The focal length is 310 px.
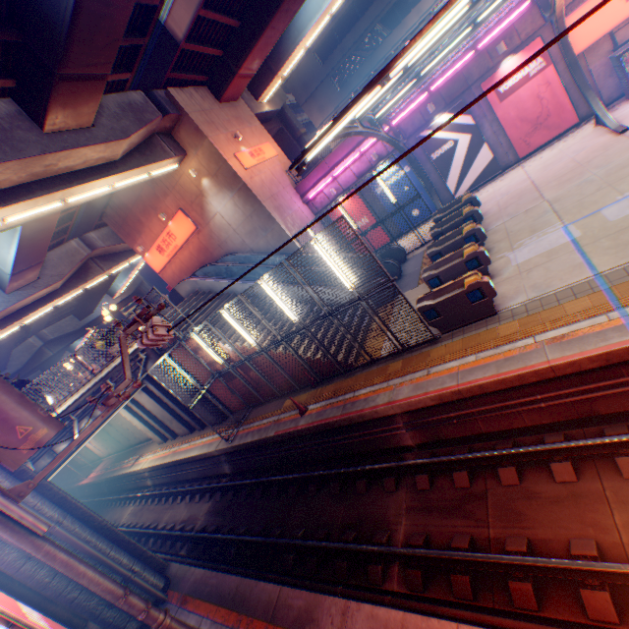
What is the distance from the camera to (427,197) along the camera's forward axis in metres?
19.4

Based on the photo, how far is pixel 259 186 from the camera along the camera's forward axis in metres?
19.4

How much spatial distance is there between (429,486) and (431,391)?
2276mm

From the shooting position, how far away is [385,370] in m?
10.6

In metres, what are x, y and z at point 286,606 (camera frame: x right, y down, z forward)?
(-0.57, 6.00, 6.45)

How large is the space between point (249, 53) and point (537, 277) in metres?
19.1

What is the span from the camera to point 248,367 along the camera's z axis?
14.5m

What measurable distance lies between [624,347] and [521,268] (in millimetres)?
4441

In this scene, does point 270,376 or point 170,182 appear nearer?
point 270,376

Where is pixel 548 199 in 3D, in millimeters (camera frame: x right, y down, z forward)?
(8938, -4403, 11992)

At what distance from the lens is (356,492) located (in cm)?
910

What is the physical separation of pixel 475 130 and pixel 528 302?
12.8m

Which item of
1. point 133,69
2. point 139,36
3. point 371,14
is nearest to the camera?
point 139,36

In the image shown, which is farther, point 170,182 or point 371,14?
point 371,14

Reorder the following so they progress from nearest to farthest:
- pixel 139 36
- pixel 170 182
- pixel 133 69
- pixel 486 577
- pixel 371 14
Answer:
pixel 486 577 → pixel 139 36 → pixel 133 69 → pixel 170 182 → pixel 371 14

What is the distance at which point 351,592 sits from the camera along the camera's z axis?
6.79 metres

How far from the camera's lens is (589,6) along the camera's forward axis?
1300 centimetres

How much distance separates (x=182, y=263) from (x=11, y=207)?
505 inches

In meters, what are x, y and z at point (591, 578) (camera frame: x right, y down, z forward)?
(4.13, 3.94, 4.70)

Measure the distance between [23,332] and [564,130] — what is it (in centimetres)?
4946

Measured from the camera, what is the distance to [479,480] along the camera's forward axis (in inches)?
278

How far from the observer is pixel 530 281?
905 cm

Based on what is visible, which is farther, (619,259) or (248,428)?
(248,428)
